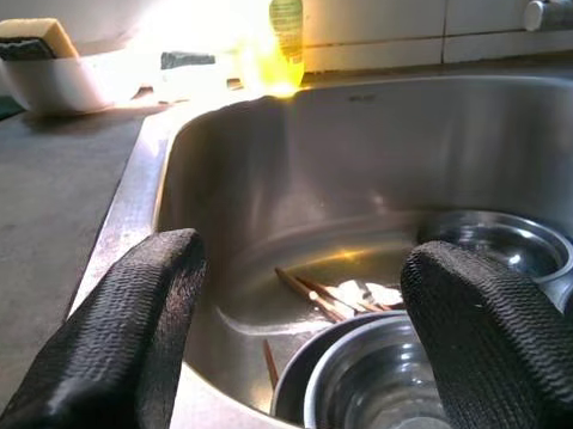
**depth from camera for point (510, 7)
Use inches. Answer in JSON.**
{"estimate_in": 23.6}

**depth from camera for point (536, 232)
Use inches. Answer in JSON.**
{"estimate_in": 22.0}

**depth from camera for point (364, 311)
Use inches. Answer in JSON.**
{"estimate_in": 20.0}

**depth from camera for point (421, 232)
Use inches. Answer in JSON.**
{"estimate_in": 22.9}

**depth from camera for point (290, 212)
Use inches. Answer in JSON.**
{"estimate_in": 22.1}

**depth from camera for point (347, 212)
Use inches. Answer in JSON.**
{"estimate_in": 23.4}

